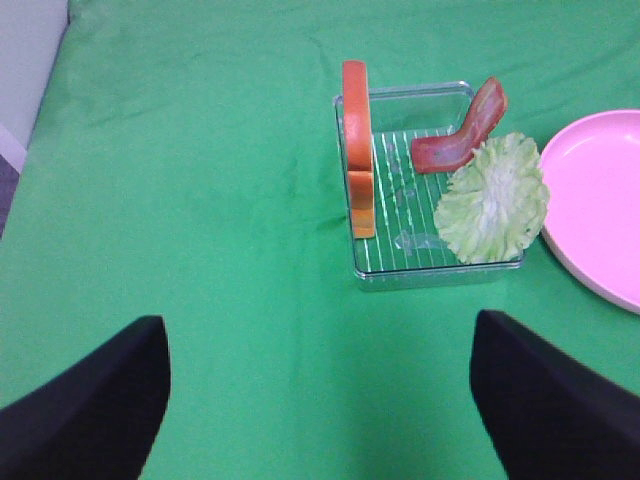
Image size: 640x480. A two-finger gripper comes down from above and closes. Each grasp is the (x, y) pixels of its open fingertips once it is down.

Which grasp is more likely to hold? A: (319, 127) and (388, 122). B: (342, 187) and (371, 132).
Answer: A

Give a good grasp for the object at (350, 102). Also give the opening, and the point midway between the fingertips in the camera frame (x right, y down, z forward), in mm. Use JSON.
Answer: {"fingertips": [[333, 138], [379, 140]], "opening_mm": 34, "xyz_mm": [28, -59, 368]}

